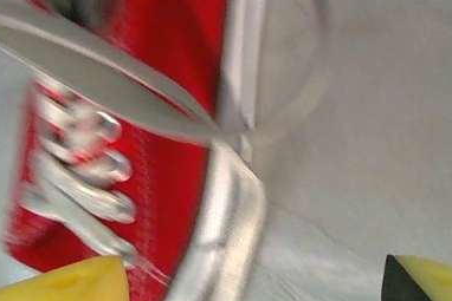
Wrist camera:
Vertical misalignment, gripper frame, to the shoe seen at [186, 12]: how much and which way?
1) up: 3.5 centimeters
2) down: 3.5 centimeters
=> 1) up: 3.5 centimeters
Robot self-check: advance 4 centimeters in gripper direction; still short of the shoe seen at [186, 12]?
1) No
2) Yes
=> 2) Yes
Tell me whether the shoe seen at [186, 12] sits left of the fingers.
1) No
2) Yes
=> 2) Yes
